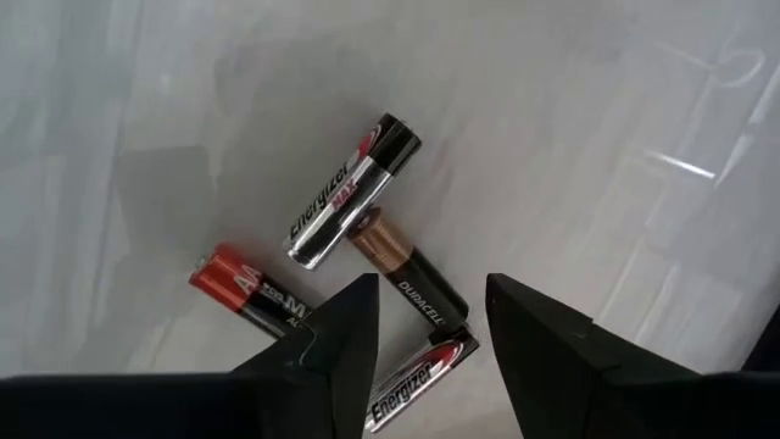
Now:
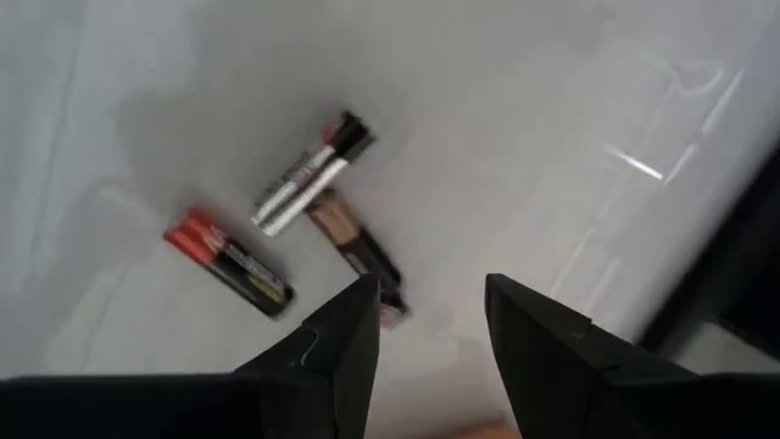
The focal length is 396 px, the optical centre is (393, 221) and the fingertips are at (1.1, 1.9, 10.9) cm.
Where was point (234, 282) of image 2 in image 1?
[273, 327]
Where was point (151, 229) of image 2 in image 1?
[181, 278]
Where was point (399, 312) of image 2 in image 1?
[464, 348]
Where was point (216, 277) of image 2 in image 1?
[252, 323]
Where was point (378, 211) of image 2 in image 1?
[430, 232]
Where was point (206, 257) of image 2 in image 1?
[238, 300]
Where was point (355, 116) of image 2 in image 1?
[397, 118]
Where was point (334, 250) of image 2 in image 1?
[384, 279]
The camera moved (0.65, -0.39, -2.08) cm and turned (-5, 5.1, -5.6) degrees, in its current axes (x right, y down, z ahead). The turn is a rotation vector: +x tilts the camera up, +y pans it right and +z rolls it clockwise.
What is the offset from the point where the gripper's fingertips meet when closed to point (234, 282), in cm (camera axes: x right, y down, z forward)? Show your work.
Match in image 1: (273, 327)
Lens distortion: small
Corrected for the turn = (273, 327) rotated by (5, -5.1, 5.6) degrees = (228, 280)
Disparity in x = 228 − 234 = -6 px, too small to triangulate
Estimated depth ≈ 13.4 cm
Right of the camera = (x − centre x) × depth / focal length = (234 − 393) × 13.4 / 396 = -5.4 cm
Down from the camera = (y − centre y) × depth / focal length = (282 − 221) × 13.4 / 396 = 2.1 cm
From the fingertips = (right, down, depth) − fingertips = (-5.4, 2.1, 13.4) − (1.1, 1.9, 10.9) = (-6.5, 0.2, 2.5) cm
If I closed now, would that point be between the fingertips? no
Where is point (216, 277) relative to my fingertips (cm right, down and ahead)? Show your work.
Match in image 1: (252, 323)
Lens distortion: small
Corrected for the turn = (252, 323) rotated by (5, -5.1, 5.6) degrees = (206, 274)
Disparity in x = 206 − 216 = -10 px
Pixels from centre = 206 − 393 = -187 px
Depth = (focal length × move right − pixels from centre × move ahead) / disparity = (396 × 0.65 − (-187) × (-2.08)) / (-10) = (257.4 − 388.96) / (-10) = -131.56 / (-10) = 13.2 cm
Right of the camera = (x − centre x) × depth / focal length = (216 − 393) × 13.2 / 396 = -5.9 cm
Down from the camera = (y − centre y) × depth / focal length = (277 − 221) × 13.2 / 396 = 1.9 cm
From the fingertips = (right, down, depth) − fingertips = (-5.9, 1.9, 13.2) − (1.1, 1.9, 10.9) = (-7.0, 0.0, 2.3) cm
If I closed now, would that point be between the fingertips? no
